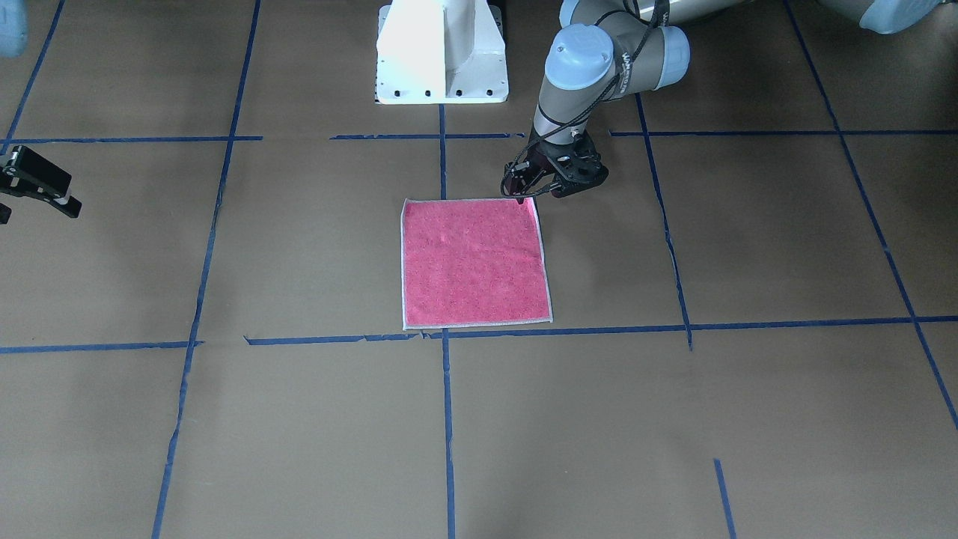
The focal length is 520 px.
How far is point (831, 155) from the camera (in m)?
1.019
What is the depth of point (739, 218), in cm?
95.3
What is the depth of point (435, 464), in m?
0.753
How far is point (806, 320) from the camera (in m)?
0.878
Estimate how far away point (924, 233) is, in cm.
96.1
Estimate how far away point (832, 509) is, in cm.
75.3
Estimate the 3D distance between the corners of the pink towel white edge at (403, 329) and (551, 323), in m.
0.242
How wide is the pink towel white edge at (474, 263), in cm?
24.9
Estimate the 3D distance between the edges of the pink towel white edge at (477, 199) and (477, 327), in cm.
23.8
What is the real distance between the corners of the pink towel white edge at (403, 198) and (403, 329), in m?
0.242
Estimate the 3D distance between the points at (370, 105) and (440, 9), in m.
0.227
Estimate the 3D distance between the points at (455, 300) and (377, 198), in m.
0.246
